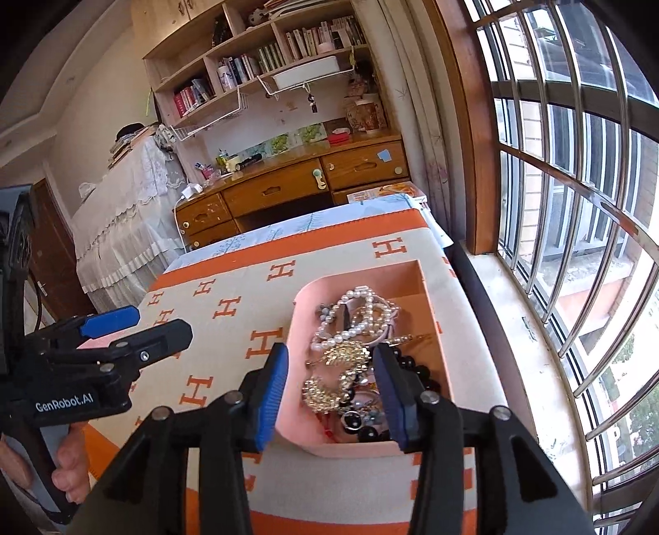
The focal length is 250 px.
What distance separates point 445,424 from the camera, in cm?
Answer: 6.1 cm
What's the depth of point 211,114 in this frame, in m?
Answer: 1.152 m
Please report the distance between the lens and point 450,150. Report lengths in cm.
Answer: 75.7 cm
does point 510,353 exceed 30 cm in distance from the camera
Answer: Yes
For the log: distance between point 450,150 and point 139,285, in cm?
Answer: 189.5 cm
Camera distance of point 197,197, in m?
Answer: 1.067 m
